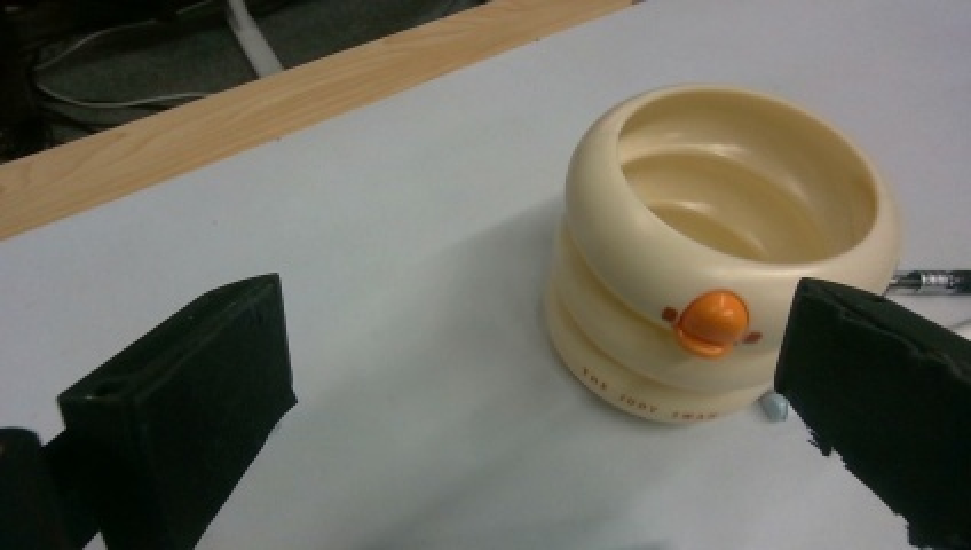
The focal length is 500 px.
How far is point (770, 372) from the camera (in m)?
0.162
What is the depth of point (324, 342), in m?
0.224
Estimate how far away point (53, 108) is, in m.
1.277
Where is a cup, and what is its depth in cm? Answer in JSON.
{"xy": [729, 200], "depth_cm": 21.0}
